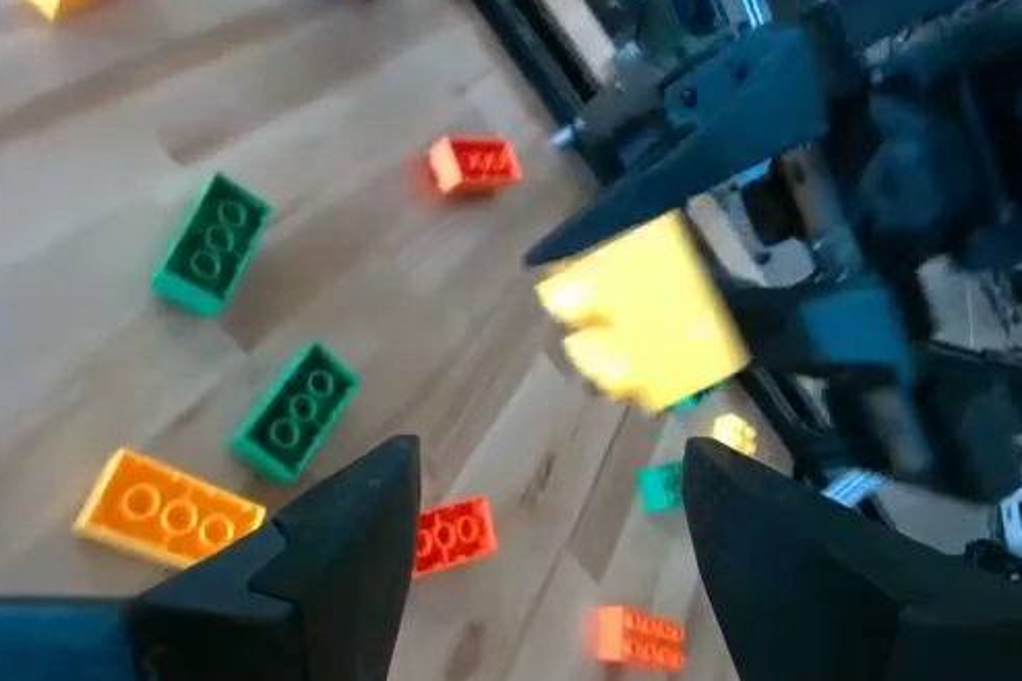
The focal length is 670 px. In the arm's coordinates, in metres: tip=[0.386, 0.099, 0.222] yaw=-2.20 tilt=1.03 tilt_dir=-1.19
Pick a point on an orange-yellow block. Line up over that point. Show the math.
Orange-yellow block: at (160, 514)
Where the gripper would land: (137, 599)
Offset right in the picture ≈ -0.004 m
Offset up in the picture ≈ 0.031 m
Picture right, in the arm's axes = (cos(yaw), sin(yaw)) = (cos(-2.20), sin(-2.20)) = (-0.589, -0.808)
Picture up, in the arm's axes = (-sin(yaw), cos(yaw)) = (0.808, -0.589)
Move = offset right · picture right + offset up · picture up = -0.004 · (-0.589, -0.808) + 0.031 · (0.808, -0.589) = (0.027, -0.015) m
New position = tip + move = (0.386, 0.099) + (0.027, -0.015) = (0.413, 0.084) m
Distance to move = √(0.027² + (-0.015)²) = 0.031 m
Lined up to begin with (within 0.02 m)? 0.031 ≥ 0.02, so no
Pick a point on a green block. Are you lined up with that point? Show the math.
Green block: at (280, 437)
Where the gripper would land: (137, 599)
Offset right in the picture ≈ 0.043 m
Offset up in the picture ≈ 0.076 m
Picture right, in the arm's axes = (cos(yaw), sin(yaw)) = (cos(-2.20), sin(-2.20)) = (-0.589, -0.808)
Picture up, in the arm's axes = (-sin(yaw), cos(yaw)) = (0.808, -0.589)
Move = offset right · picture right + offset up · picture up = 0.043 · (-0.589, -0.808) + 0.076 · (0.808, -0.589) = (0.036, -0.080) m
New position = tip + move = (0.386, 0.099) + (0.036, -0.080) = (0.422, 0.019) m
Distance to move = √(0.036² + (-0.080)²) = 0.088 m
Lined up (within 0.02 m)? 0.088 ≥ 0.02, so no
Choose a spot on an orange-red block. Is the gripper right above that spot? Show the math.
Orange-red block: at (454, 533)
Where the gripper would land: (137, 599)
Offset right in the picture ≈ 0.146 m
Offset up in the picture ≈ 0.044 m
Picture right, in the arm's axes = (cos(yaw), sin(yaw)) = (cos(-2.20), sin(-2.20)) = (-0.589, -0.808)
Picture up, in the arm's axes = (-sin(yaw), cos(yaw)) = (0.808, -0.589)
Move = offset right · picture right + offset up · picture up = 0.146 · (-0.589, -0.808) + 0.044 · (0.808, -0.589) = (-0.050, -0.144) m
New position = tip + move = (0.386, 0.099) + (-0.050, -0.144) = (0.336, -0.045) m
Distance to move = √((-0.050)² + (-0.144)²) = 0.152 m
Lined up (within 0.02 m)? 0.152 ≥ 0.02, so no
